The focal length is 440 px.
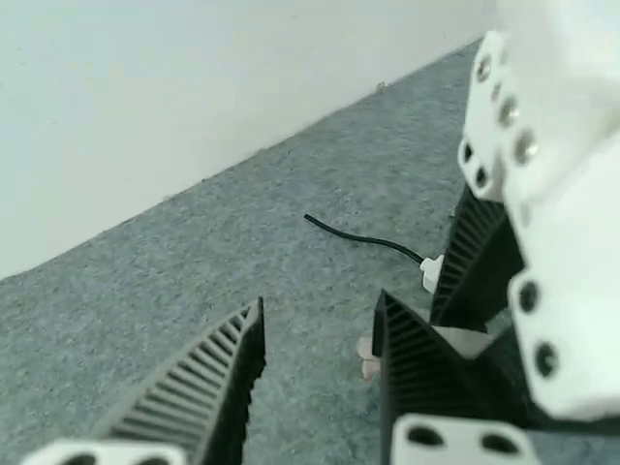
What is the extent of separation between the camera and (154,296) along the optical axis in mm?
396

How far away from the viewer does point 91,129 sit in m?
0.421

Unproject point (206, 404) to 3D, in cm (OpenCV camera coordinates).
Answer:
(-1.9, 3.3, 8.5)

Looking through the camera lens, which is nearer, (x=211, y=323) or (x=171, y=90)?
(x=211, y=323)

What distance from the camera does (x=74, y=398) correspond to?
1.103ft

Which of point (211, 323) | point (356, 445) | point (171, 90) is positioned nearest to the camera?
point (356, 445)

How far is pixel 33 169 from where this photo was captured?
411 mm

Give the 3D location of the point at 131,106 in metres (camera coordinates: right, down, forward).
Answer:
(-0.173, -0.125, 0.430)

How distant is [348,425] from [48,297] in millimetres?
315

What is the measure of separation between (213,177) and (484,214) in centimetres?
43.5

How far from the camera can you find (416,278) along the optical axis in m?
0.354

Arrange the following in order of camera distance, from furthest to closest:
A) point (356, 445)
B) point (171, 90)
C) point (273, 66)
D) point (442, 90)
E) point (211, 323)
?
point (442, 90) → point (273, 66) → point (171, 90) → point (211, 323) → point (356, 445)

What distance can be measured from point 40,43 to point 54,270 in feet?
0.712

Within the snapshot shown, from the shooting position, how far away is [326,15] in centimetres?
49.3

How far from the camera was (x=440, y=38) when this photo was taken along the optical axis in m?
0.602

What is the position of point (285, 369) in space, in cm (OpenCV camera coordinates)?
(-1.6, 9.9, 31.9)

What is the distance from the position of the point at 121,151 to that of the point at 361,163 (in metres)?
0.251

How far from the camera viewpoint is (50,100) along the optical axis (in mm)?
390

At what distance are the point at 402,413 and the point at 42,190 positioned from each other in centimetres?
44.6

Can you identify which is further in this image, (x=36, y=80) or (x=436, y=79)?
(x=436, y=79)

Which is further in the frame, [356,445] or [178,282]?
[178,282]

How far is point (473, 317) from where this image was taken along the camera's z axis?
0.421 feet

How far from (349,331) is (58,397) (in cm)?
23.1
